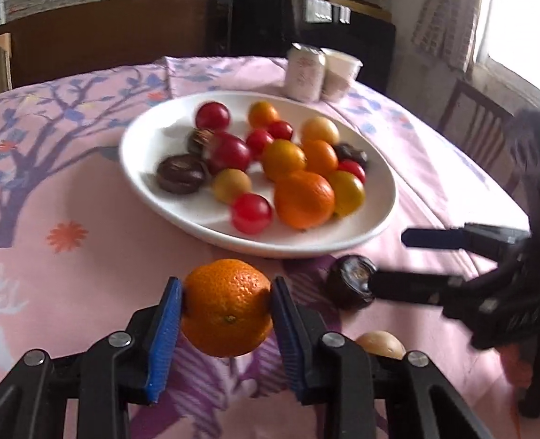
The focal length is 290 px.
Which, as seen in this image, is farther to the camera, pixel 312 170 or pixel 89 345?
pixel 312 170

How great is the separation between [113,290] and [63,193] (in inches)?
4.56

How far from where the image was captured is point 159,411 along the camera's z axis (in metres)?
0.118

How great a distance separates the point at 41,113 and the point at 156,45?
0.795 meters

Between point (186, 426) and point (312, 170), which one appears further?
point (312, 170)

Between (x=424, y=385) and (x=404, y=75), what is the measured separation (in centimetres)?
174.3

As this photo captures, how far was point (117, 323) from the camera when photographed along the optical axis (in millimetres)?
147

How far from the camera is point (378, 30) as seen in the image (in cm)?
119.5

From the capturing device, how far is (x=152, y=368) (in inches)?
2.59

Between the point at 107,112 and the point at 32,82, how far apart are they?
32.28 inches

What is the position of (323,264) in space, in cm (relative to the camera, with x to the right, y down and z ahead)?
(4.0, 3.4, 21.3)

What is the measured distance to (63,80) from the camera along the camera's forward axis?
0.383m

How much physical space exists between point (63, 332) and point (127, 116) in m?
0.291

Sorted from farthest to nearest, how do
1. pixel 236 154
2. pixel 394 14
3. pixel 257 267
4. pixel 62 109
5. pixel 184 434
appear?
1. pixel 394 14
2. pixel 62 109
3. pixel 236 154
4. pixel 257 267
5. pixel 184 434

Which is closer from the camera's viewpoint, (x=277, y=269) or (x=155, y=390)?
(x=155, y=390)

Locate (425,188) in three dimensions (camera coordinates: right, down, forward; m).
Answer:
(0.198, -0.037, 0.327)

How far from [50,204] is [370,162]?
314 millimetres

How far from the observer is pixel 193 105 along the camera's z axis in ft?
1.012

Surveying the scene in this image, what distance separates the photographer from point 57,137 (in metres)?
0.262

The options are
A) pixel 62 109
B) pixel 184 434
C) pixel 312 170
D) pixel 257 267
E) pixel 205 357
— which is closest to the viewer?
pixel 184 434

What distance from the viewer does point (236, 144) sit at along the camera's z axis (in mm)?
229

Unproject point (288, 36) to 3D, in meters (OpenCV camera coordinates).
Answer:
(0.105, -0.759, 1.037)

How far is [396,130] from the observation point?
1.417ft
